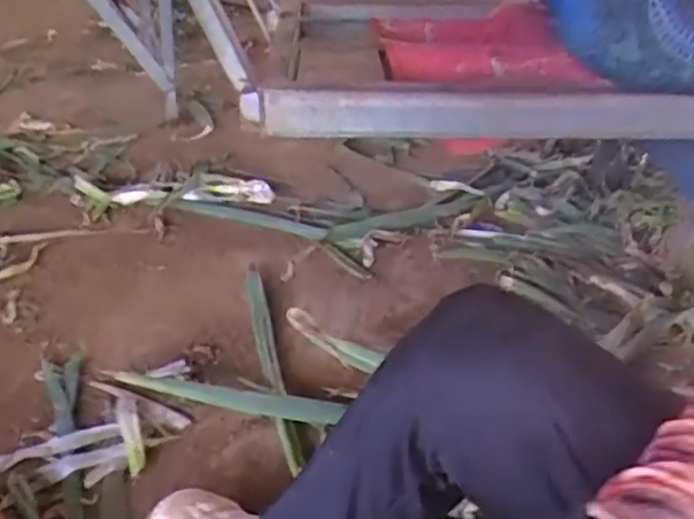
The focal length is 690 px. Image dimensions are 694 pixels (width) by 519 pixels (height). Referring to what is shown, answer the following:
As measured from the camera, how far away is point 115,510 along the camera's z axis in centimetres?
83.8

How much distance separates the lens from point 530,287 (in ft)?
4.230

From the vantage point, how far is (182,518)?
0.759 meters

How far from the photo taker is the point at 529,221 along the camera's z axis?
1.477 m

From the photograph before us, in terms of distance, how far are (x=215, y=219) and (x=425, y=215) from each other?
1.527 feet

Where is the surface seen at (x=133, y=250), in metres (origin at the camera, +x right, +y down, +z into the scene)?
(-0.425, -0.017, 1.375)

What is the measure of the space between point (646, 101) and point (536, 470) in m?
0.795

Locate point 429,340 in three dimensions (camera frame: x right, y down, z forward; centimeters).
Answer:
(5.4, 5.3, 45.0)

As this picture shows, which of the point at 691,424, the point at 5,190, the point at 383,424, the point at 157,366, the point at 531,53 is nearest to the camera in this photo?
the point at 691,424

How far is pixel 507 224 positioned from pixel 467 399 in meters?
1.108

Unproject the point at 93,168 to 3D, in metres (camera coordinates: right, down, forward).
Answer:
(-0.652, -0.235, 1.776)

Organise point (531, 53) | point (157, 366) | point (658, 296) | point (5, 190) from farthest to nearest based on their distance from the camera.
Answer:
point (5, 190) > point (531, 53) > point (658, 296) > point (157, 366)

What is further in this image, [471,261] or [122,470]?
[471,261]

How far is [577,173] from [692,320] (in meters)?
0.635

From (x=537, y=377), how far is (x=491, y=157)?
1338 millimetres

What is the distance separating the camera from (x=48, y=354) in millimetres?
1090

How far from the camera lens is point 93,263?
1345 millimetres

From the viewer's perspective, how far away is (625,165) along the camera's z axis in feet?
5.933

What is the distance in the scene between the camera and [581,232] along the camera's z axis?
4.733ft

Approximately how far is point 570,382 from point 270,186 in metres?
1.258

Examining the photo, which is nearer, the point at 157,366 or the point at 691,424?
the point at 691,424

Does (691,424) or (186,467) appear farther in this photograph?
(186,467)

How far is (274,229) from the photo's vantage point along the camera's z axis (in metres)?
1.491
